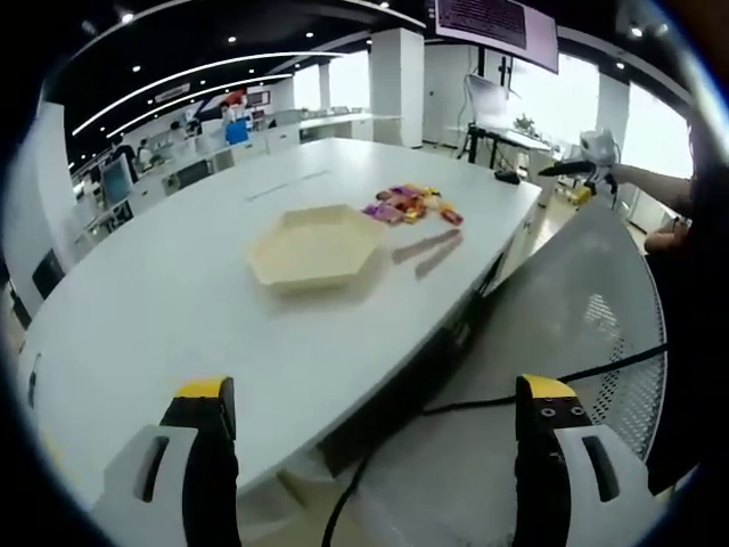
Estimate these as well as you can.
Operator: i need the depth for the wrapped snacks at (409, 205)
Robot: about 459 millimeters
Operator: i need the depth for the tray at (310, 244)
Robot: about 372 millimeters
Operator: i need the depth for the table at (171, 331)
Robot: about 241 millimeters
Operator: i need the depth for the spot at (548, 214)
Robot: about 2130 millimeters
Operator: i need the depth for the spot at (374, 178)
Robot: about 629 millimeters
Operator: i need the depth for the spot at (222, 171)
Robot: about 899 millimeters
